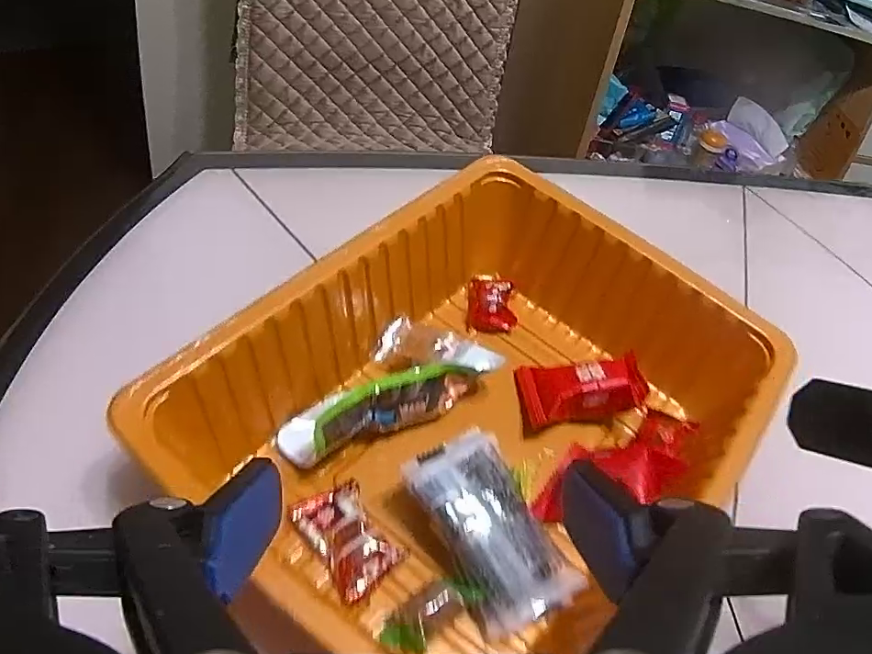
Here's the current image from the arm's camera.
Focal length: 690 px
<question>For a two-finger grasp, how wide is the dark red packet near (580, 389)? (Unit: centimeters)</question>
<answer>3.0 centimeters.</answer>
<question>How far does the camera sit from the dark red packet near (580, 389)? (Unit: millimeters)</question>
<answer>343 millimeters.</answer>
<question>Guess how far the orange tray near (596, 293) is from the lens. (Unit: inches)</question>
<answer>15.5 inches.</answer>
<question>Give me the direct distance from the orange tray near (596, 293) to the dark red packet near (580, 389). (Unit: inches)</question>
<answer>2.9 inches.</answer>
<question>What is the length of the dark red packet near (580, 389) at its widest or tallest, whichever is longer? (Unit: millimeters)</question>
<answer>67 millimeters.</answer>
